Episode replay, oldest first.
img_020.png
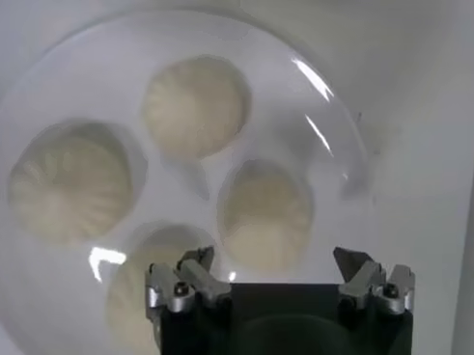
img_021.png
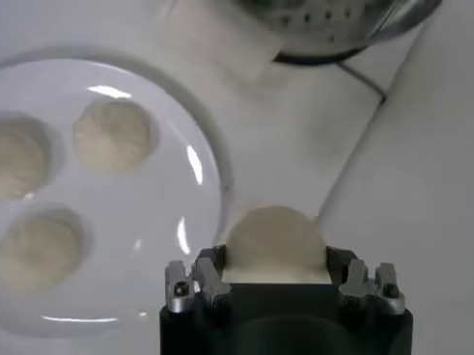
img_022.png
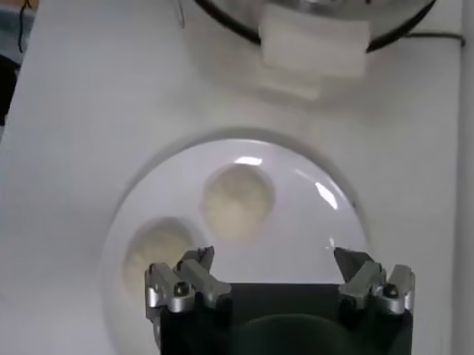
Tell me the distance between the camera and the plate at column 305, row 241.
Approx. 386mm.
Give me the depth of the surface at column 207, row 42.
Approx. 429mm.
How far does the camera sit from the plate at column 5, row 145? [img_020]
Approx. 244mm.
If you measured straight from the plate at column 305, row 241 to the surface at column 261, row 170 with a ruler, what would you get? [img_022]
Approx. 102mm.
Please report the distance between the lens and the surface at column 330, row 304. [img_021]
Approx. 145mm.
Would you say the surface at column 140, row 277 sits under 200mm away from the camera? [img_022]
Nope.
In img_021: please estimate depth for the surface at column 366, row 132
Approx. 492mm.
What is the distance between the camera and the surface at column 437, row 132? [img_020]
Approx. 310mm.
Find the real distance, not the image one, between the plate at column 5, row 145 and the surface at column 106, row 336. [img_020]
Approx. 165mm.
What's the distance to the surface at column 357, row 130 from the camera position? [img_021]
Approx. 527mm.
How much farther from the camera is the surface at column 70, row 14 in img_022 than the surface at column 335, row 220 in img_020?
142mm.
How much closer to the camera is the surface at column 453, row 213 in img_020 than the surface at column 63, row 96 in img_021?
73mm.
